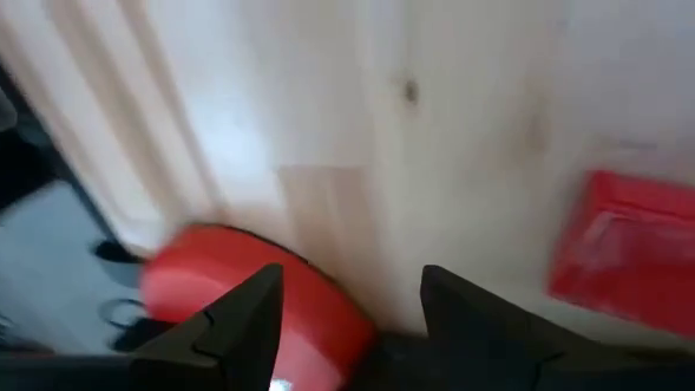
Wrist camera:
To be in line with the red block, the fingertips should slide 7 cm to the right.
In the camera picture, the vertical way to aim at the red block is up.
